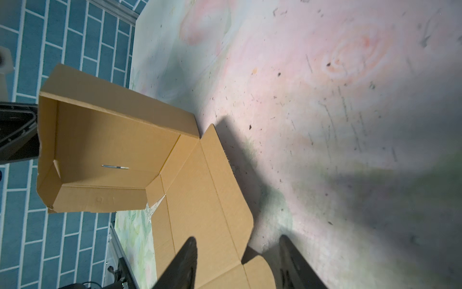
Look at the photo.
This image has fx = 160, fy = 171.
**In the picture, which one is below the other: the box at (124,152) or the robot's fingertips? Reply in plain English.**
The robot's fingertips appear below the box at (124,152) in the picture.

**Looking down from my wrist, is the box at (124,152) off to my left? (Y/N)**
Y

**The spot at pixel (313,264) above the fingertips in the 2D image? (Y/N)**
N.

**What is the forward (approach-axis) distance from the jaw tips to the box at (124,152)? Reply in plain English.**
The forward distance from the fingertips along the approach axis to the box at (124,152) is 172 mm.

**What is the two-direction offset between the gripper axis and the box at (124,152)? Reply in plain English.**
The alignment correction needed for the box at (124,152) in the gripper frame is 175 mm left and 31 mm down.

